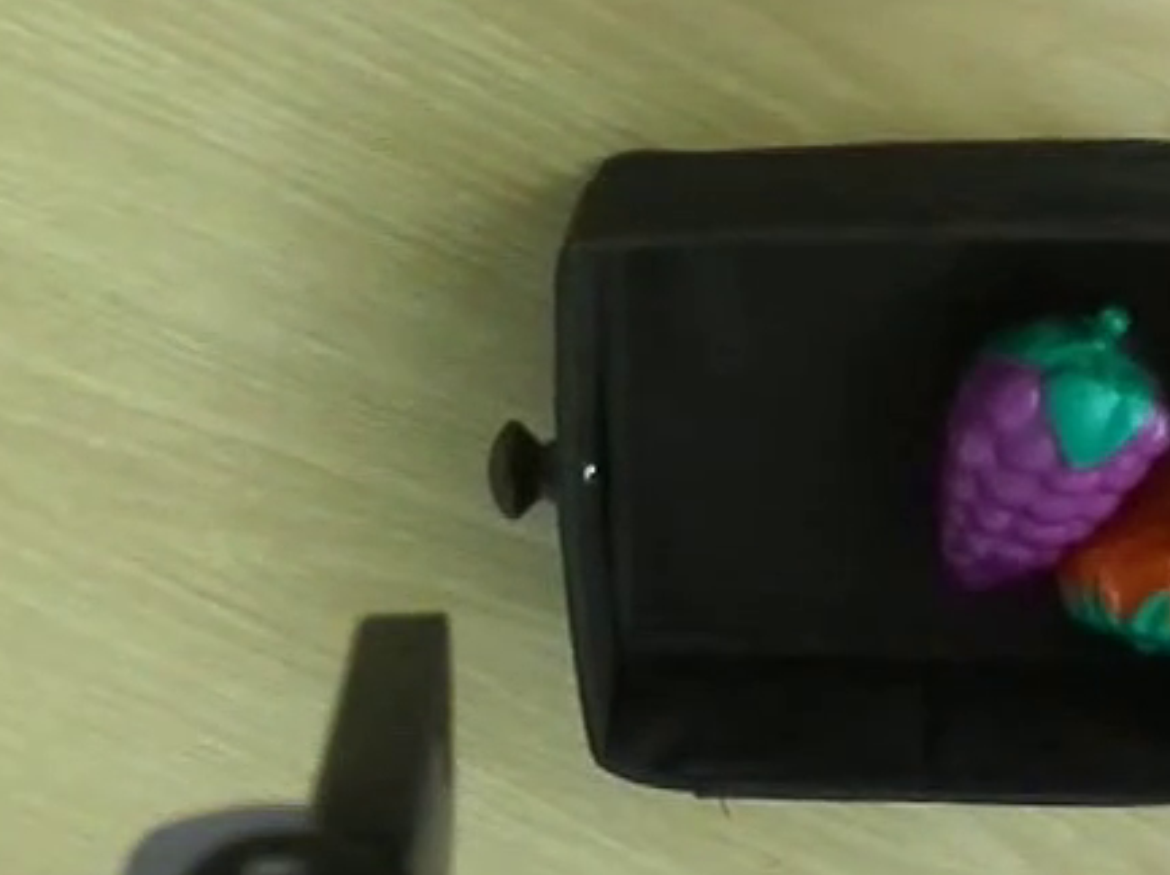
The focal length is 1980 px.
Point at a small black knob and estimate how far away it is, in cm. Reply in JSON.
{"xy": [514, 463], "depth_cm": 47.3}
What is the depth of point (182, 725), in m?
0.560
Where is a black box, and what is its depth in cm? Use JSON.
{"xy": [695, 436], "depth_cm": 50.0}
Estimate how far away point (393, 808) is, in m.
0.126
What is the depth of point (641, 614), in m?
0.521
